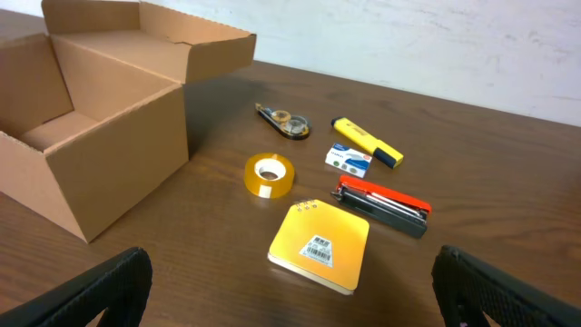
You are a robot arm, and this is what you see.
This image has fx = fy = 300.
**Question:** How wide does the yellow spiral notebook measure in cm? Round it. Answer in JSON.
**Answer:** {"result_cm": 8}

**Question:** what's the real distance the box at pixel 348,159 to the yellow spiral notebook at pixel 318,246
Give it in cm. Round it. Answer in JSON.
**Answer:** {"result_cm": 14}

